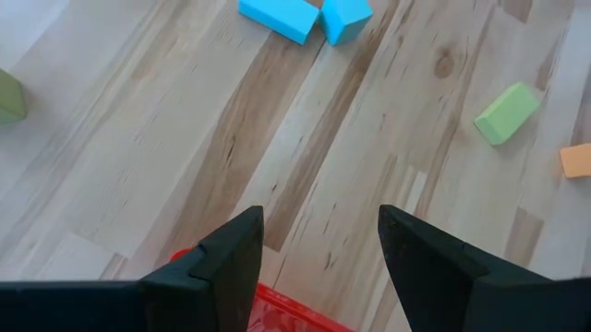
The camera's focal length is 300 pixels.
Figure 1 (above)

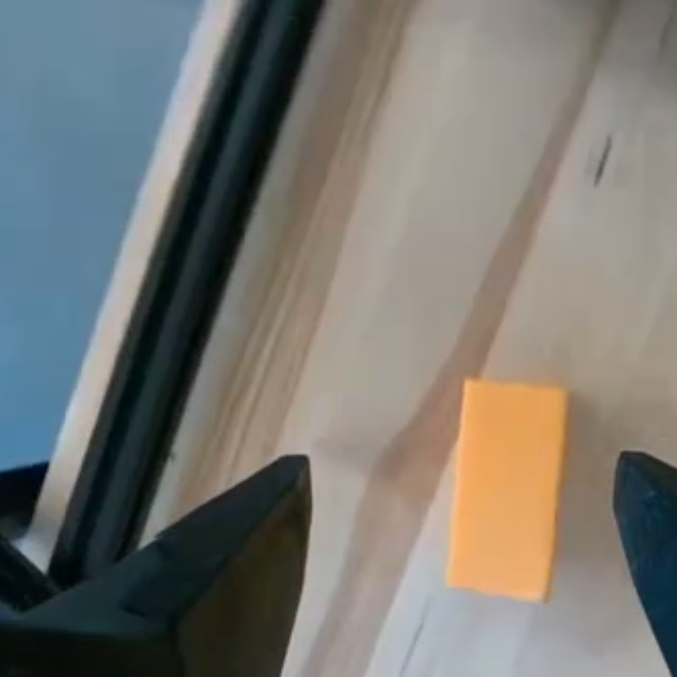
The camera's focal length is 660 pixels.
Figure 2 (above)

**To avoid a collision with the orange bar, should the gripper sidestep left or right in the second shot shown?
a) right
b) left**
b

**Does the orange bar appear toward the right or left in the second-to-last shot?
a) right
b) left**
a

